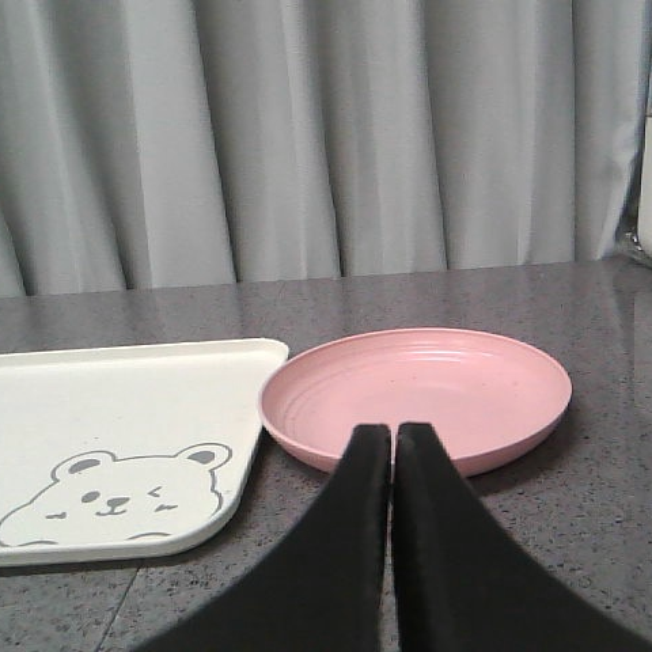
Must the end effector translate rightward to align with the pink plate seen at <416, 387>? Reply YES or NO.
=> YES.
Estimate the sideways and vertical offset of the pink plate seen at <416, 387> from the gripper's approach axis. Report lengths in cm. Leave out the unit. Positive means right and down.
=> (2.0, 15.3)
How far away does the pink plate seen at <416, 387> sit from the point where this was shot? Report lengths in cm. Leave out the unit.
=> 47.2
